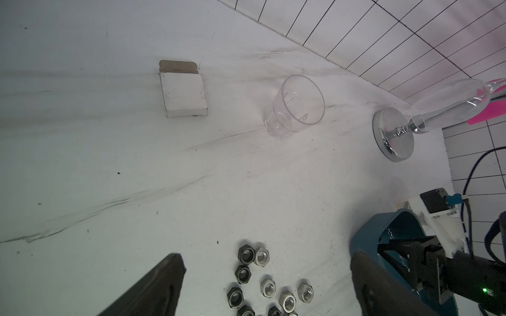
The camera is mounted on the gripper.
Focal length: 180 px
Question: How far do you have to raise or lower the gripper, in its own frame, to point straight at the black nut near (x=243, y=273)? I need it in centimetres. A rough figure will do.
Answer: 18 down

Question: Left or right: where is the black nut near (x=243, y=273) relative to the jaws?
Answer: left

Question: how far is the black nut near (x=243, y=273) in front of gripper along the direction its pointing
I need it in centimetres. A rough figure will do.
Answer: 11

